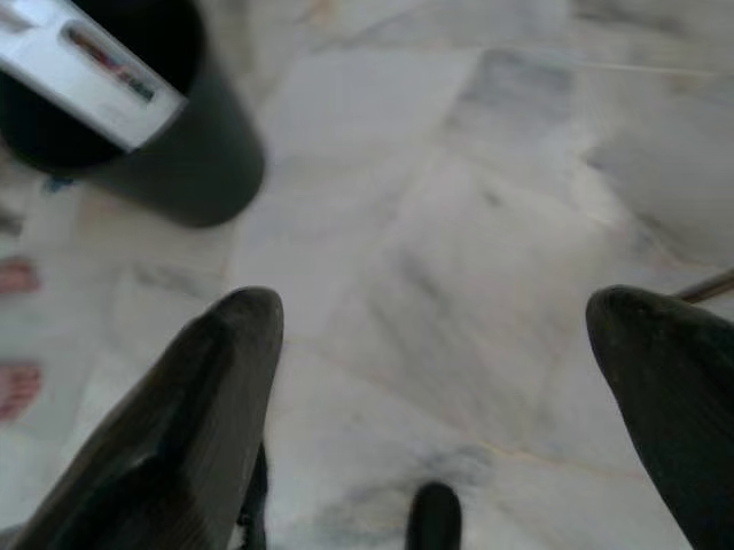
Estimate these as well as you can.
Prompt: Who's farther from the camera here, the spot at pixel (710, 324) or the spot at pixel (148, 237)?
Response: spot at pixel (148, 237)

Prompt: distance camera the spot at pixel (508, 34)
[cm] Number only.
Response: 84.7

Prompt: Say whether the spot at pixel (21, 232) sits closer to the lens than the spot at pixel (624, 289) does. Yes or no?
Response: no

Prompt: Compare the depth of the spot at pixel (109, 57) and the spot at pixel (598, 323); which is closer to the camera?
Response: spot at pixel (598, 323)

